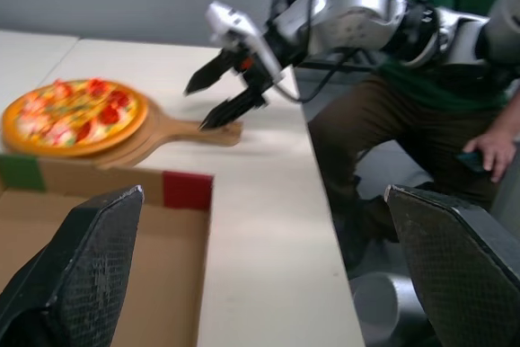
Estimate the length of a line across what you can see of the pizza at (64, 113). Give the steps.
True size ~ 14.2 cm
Opposite edges: (14, 116), (139, 110)
Apparent size = sqrt((139 - 14)**2 + (116 - 110)**2) = 125 px
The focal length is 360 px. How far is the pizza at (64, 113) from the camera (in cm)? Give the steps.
Distance = focal length * true size / apparent size = 360 * 14.2 / 125 = 40.9 cm
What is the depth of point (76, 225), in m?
0.071
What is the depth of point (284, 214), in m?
0.365
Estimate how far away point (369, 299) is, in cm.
41.7
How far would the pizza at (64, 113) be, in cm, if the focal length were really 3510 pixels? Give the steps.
Distance = focal length * true size / apparent size = 3510 * 14.2 / 125 = 398.7 cm
